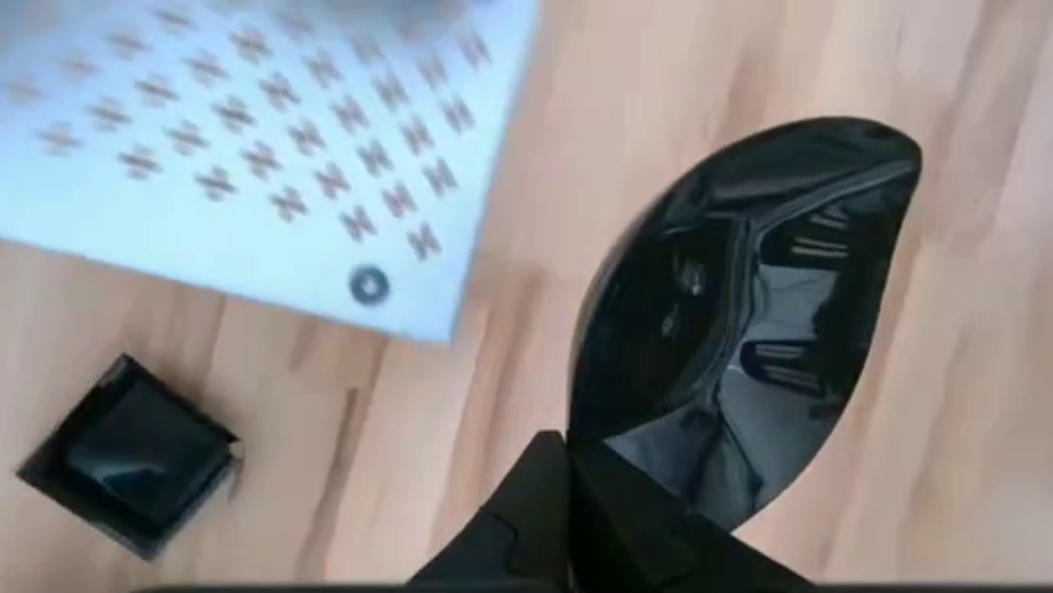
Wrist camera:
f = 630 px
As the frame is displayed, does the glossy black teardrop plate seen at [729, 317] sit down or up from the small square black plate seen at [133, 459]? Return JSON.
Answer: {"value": "up"}
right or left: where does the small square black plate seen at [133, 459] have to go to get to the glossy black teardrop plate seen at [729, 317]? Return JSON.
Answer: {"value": "right"}
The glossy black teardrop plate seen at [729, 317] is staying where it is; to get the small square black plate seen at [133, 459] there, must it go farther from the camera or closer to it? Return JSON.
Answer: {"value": "closer"}
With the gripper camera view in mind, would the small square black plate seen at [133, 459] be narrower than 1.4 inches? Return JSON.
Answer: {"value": false}
